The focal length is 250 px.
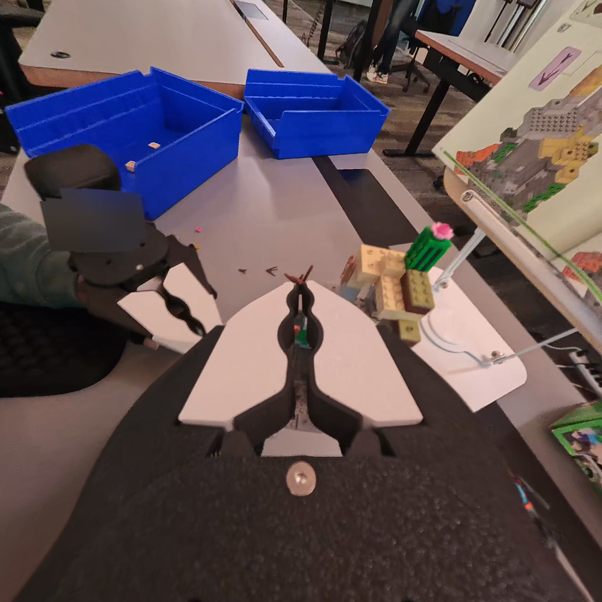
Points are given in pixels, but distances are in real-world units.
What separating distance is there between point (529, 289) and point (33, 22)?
2.446m

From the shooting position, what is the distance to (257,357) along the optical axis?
0.082 meters

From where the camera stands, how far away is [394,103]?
9.816 ft

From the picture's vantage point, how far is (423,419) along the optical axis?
64mm

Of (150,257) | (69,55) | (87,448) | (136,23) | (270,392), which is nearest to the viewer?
(270,392)

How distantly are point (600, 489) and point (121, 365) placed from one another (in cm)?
58.4

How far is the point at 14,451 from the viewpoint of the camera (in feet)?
0.767

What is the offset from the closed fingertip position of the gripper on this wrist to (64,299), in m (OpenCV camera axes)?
(-0.251, 0.007, 0.124)

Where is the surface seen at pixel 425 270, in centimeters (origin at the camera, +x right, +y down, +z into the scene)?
(9.6, -2.4, 19.6)

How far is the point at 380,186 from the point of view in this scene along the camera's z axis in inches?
23.56

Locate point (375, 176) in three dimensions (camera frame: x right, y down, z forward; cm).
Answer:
(18.2, -30.7, 62.2)

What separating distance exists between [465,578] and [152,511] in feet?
0.171

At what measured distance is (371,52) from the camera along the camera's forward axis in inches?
119.35

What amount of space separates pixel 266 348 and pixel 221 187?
1.629ft

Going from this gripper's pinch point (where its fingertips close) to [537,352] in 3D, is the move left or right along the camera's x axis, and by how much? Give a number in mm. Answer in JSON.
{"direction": "right", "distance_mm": 377}

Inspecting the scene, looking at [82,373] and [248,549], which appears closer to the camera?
[248,549]

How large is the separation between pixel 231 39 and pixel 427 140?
2.430 meters

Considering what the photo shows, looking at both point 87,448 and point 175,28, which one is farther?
point 175,28

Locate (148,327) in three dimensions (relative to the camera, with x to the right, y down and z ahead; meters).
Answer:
(-0.125, 0.022, 0.207)

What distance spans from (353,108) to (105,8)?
0.839 meters

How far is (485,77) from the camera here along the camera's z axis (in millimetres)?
1349

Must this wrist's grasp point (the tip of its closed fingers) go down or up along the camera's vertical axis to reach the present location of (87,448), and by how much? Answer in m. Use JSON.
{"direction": "down", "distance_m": 0.151}

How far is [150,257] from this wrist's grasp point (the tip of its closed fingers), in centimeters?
15.9

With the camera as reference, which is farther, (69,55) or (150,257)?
(69,55)

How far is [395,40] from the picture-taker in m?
3.020

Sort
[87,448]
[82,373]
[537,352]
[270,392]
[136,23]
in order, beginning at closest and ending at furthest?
[270,392] < [87,448] < [82,373] < [537,352] < [136,23]

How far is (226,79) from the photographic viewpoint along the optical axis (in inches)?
25.08
